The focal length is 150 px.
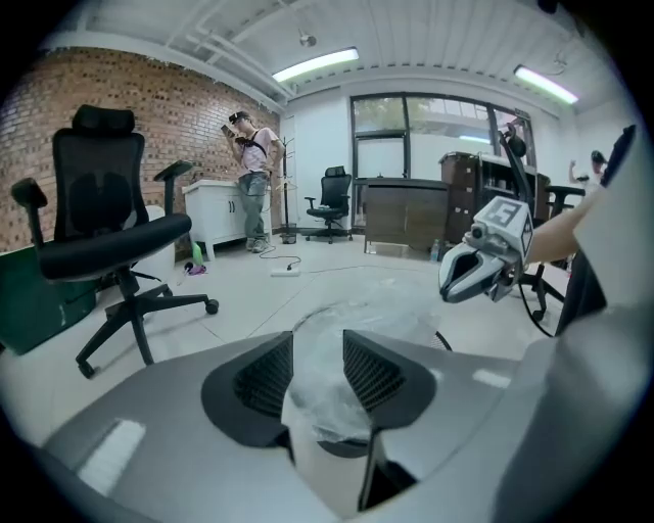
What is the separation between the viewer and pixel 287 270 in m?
1.070

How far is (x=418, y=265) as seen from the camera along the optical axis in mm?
1230

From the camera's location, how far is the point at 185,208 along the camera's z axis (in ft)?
4.505

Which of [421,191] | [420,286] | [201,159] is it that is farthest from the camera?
[201,159]

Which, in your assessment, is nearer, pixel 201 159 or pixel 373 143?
pixel 201 159

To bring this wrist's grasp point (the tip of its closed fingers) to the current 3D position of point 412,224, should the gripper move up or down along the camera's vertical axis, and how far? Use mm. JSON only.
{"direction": "up", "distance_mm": 396}

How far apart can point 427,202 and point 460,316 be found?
107.6 centimetres

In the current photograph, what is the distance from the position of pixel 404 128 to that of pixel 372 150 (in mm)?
702

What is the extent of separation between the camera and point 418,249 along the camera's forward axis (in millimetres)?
1742

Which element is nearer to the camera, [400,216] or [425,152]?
[400,216]

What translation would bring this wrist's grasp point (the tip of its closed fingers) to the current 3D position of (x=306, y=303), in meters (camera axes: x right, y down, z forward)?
(-0.089, 0.161, 0.627)

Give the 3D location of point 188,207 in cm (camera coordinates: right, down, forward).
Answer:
(-148.8, -58.4, 134.9)

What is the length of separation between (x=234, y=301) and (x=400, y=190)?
1.568 metres

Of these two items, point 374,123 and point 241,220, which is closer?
point 241,220

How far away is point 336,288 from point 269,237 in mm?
1578

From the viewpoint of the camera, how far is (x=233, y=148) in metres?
1.352

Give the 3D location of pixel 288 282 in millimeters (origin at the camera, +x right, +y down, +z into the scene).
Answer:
(-215, 142, 961)

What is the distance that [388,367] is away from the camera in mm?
61

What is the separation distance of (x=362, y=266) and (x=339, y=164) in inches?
79.34

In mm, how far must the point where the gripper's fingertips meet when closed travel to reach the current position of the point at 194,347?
630

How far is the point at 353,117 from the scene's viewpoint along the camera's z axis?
2165mm

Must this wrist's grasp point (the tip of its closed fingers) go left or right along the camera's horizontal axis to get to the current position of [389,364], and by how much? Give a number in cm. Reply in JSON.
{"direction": "right", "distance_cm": 2.4}

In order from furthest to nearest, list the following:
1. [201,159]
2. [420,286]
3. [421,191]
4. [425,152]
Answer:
[425,152], [201,159], [421,191], [420,286]

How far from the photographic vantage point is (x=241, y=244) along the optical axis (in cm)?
206.0

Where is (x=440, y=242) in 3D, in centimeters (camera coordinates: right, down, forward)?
(113.0, -16.9, 125.9)

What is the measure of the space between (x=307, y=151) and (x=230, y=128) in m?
1.532

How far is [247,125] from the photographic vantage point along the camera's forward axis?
128.0 cm
